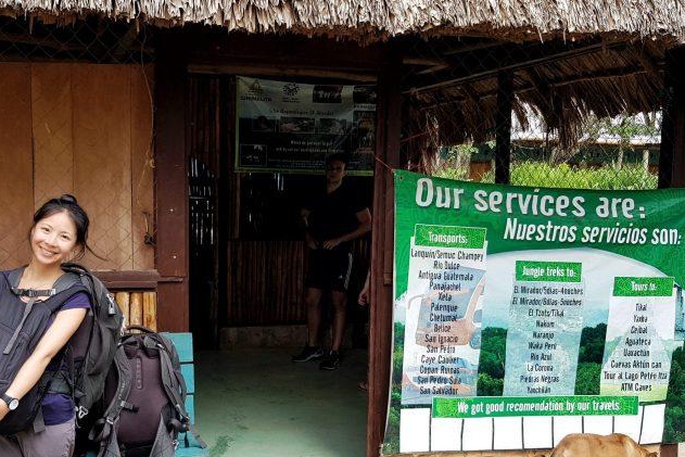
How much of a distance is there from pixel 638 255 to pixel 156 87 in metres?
2.93

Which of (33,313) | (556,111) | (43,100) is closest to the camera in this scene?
(33,313)

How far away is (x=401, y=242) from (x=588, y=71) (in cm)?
298

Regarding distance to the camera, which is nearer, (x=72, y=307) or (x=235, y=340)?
(x=72, y=307)

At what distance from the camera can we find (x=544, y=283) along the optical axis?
4462 mm

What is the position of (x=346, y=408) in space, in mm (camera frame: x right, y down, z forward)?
(31, 1335, 5558)

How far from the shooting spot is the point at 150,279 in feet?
12.5

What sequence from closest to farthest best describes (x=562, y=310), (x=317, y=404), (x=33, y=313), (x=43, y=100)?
(x=33, y=313)
(x=43, y=100)
(x=562, y=310)
(x=317, y=404)

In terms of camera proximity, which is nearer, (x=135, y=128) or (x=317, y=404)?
(x=135, y=128)

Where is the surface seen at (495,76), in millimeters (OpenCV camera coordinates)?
(1282, -1278, 6686)

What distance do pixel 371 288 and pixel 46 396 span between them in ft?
6.47

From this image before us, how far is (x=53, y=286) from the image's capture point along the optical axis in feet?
9.26

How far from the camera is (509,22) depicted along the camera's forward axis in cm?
373

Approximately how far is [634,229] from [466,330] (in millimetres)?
1197

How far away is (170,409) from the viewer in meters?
3.30

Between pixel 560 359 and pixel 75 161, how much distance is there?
294 centimetres

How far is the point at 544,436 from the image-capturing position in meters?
4.48

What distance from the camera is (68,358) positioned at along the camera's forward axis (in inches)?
111

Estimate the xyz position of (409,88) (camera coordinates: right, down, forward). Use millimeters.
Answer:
(594, -1255, 7031)

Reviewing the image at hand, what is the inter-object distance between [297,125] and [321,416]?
2.72 m

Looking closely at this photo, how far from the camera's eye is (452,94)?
25.2 feet

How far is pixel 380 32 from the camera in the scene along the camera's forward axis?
363 cm
